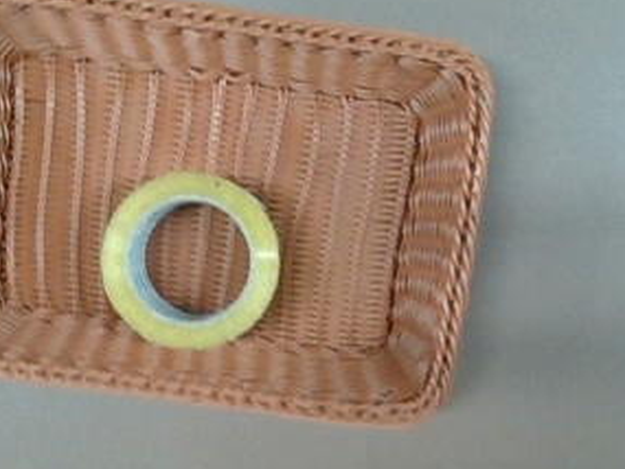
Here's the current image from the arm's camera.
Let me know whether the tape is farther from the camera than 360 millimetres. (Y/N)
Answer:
Y
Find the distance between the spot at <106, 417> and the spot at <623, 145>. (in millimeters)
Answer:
~410 millimetres
